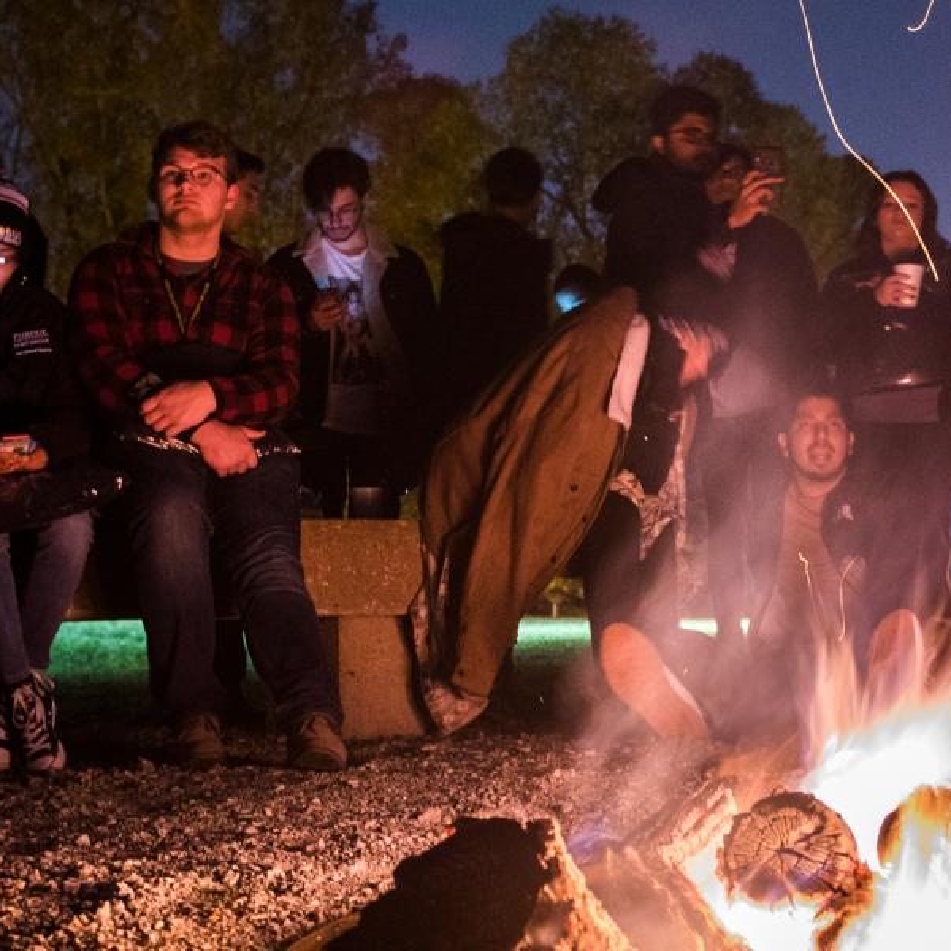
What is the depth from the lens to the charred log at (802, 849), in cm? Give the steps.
Edges: (718, 870), (869, 871)
True span across the view: about 28.7 cm
Span in the image = sqrt((869 - 718)^2 + (871 - 870)^2) = 151 px
Focal length: about 1600 px
Distance = focal length * true span / span in the image = 1600 * 28.7 / 151 = 304.1 cm
